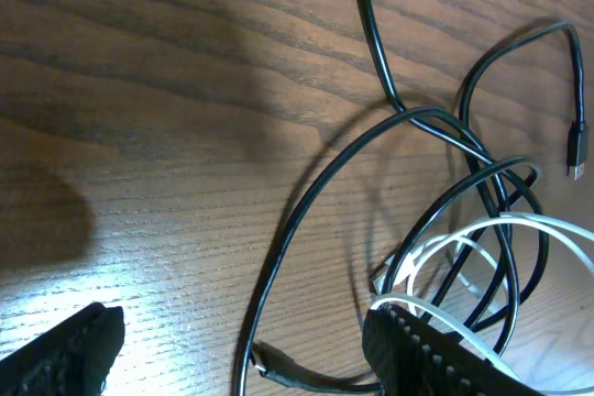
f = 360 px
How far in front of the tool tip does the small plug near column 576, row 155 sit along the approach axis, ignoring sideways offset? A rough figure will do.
18 cm
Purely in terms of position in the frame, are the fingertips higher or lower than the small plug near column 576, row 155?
lower
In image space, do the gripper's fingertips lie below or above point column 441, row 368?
above
